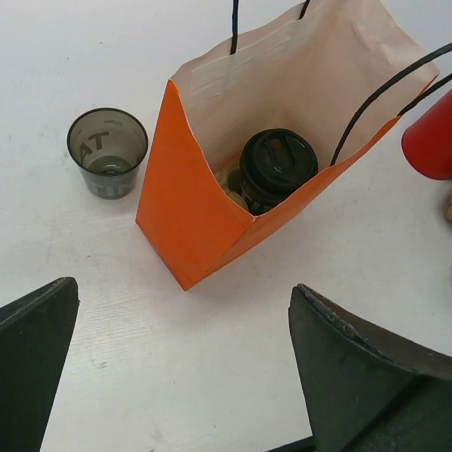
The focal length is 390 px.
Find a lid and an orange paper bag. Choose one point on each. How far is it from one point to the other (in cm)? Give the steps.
Lid: at (278, 159), depth ≈ 43.2 cm
Orange paper bag: at (300, 75), depth ≈ 40.1 cm
Gap in the image plane ≈ 8.2 cm
Depth gap = 43.2 - 40.1 = 3.1 cm
Total distance = √(gap in the image plane² + depth gap²) = √(8.2² + 3.1²) = 8.8 cm
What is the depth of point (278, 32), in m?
0.308
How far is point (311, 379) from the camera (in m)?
0.119
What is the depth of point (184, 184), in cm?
30.4
